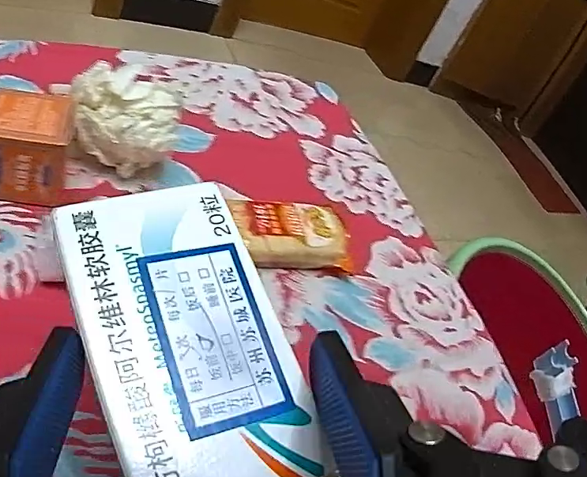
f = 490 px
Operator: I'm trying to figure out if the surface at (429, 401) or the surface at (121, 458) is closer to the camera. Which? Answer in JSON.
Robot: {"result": "surface at (121, 458)"}
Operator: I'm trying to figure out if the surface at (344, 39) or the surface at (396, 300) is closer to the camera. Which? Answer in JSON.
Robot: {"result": "surface at (396, 300)"}
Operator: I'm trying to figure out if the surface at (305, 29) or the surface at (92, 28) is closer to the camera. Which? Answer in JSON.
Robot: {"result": "surface at (92, 28)"}
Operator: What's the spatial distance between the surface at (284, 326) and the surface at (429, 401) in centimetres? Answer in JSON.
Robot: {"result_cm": 9.8}
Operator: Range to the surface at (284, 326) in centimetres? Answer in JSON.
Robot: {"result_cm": 25.6}
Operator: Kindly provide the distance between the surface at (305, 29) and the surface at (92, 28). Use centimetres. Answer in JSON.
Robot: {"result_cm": 102.4}
